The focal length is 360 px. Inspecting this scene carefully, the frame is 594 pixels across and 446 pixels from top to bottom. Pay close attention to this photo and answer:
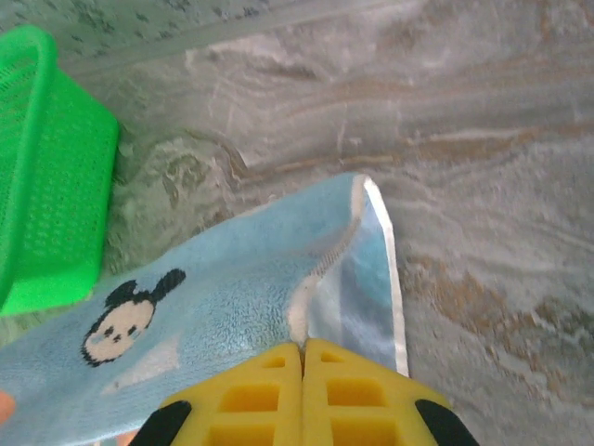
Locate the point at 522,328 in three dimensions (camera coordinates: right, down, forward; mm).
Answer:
(115, 54, 184)

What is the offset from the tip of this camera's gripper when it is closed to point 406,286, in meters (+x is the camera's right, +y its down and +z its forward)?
(0.063, 0.002, 0.121)

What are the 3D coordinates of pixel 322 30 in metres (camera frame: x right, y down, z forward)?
(0.019, -0.154, 0.288)

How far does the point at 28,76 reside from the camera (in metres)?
0.347

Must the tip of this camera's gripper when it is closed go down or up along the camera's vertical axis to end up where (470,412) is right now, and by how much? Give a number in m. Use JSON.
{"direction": "down", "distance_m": 0.062}

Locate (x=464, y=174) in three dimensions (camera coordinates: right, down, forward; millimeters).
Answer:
(99, -29, 214)

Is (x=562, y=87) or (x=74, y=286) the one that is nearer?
(x=562, y=87)

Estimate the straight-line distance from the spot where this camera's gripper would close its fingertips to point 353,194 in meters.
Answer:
0.101

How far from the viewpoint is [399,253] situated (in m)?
0.221

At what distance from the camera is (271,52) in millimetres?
307

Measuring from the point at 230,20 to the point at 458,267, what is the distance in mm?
302

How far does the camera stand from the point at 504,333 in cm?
18.7

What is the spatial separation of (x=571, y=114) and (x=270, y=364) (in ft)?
0.702

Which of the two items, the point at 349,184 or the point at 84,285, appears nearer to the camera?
the point at 349,184

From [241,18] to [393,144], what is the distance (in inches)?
8.16

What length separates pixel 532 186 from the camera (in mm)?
197

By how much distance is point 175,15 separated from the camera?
0.369m

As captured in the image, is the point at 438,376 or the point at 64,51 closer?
the point at 438,376

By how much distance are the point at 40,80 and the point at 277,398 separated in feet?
1.041

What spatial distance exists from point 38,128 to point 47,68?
2.04 inches

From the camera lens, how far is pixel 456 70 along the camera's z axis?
0.757 feet

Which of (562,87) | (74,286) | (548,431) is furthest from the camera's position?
(74,286)

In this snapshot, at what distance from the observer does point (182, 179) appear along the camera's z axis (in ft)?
1.048

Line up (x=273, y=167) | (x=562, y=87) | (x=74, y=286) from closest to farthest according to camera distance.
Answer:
(x=562, y=87) < (x=273, y=167) < (x=74, y=286)

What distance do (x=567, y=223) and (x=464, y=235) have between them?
4.9cm

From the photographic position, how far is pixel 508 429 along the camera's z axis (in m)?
0.177

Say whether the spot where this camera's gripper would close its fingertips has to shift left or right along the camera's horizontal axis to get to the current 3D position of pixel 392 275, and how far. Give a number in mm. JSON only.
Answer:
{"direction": "right", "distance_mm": 51}
